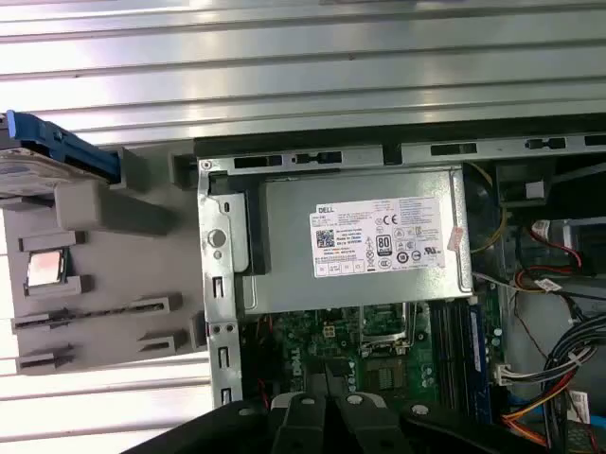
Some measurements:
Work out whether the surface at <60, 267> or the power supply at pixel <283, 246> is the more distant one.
surface at <60, 267>

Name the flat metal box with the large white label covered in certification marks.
A Dell power supply

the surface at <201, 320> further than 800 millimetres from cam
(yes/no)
no

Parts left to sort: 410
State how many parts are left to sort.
410 parts

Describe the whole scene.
A wrist or gripper camera looks down into an open computer chassis holding a metal unit with a white label, a green circuit board and bundles of cables. To the left is a grey fixture holding several parts, including a small square chip and something with a blue bracket. Ridged metal surfaces surround the work area, and a dark gripper reaches in from the bottom.

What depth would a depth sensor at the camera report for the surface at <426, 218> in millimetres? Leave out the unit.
221

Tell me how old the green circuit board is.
The photo can't show how old the circuit board is.

